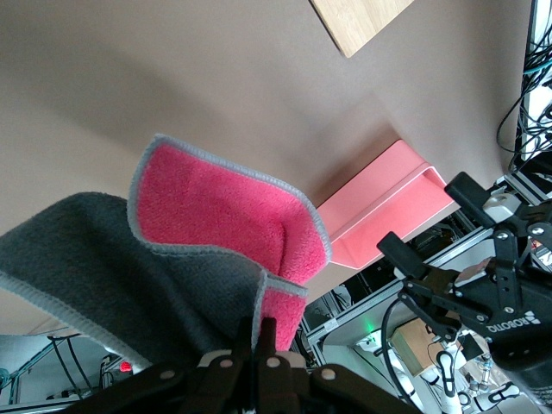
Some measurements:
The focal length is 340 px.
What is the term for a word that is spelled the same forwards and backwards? A palindrome
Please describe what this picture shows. A wrist-mounted camera view shows a two-toned cloth near a dark gripper, with a container, a pale table surface, another robot arm and assorted cables and equipment around it.
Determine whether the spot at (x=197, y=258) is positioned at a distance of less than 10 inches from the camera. yes
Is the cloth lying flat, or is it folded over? Folded over
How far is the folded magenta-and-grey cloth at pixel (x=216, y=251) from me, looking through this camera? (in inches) approx. 6.4 inches
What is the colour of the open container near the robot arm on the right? The container is pink.
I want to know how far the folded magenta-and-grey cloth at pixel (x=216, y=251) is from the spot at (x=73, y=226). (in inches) approx. 2.8 inches
